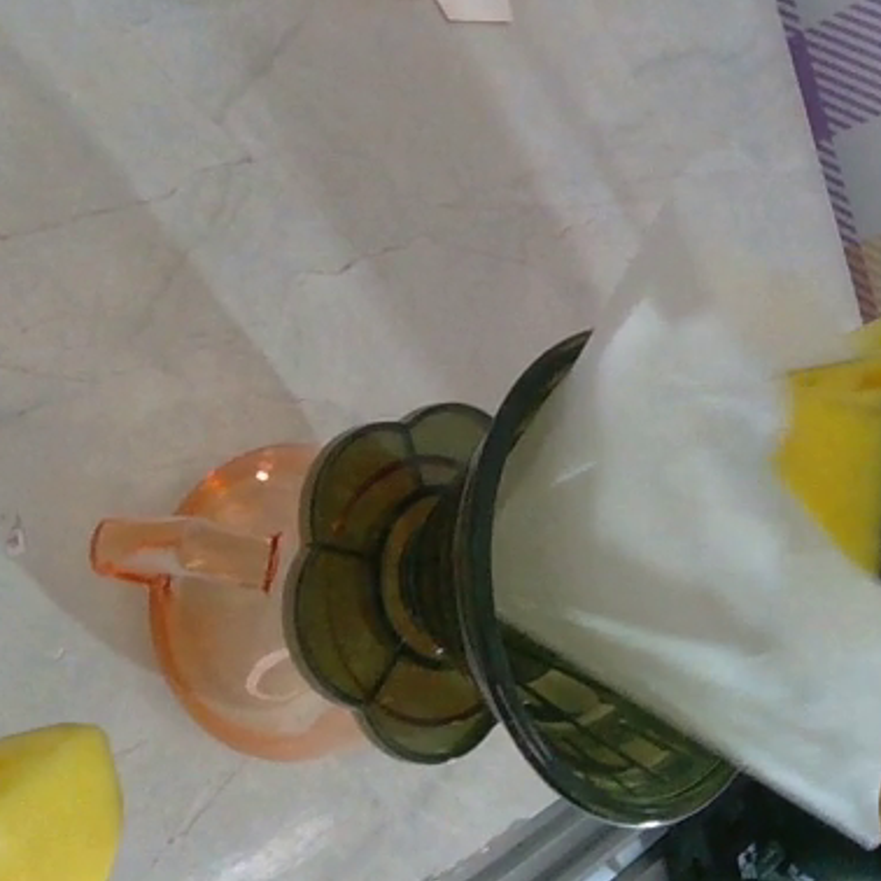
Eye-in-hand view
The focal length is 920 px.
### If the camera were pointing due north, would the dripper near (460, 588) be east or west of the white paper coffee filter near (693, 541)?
West

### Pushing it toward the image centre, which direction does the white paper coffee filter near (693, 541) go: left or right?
Left

